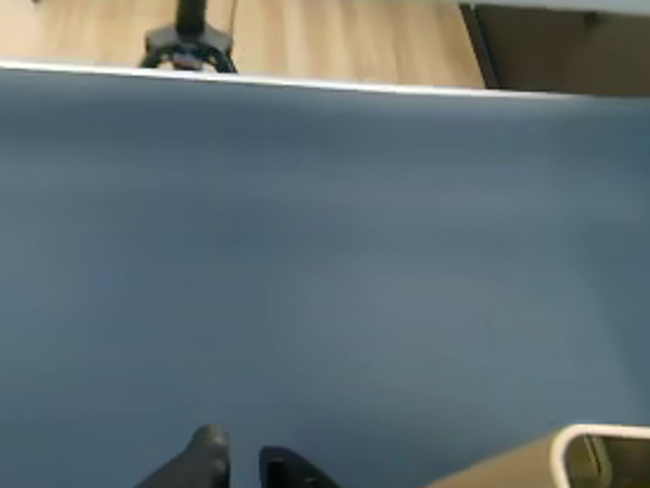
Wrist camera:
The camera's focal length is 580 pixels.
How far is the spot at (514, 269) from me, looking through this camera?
0.256 meters
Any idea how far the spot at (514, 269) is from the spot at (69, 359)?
0.174 meters
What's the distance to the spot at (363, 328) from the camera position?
0.228 meters
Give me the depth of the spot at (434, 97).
0.287 meters
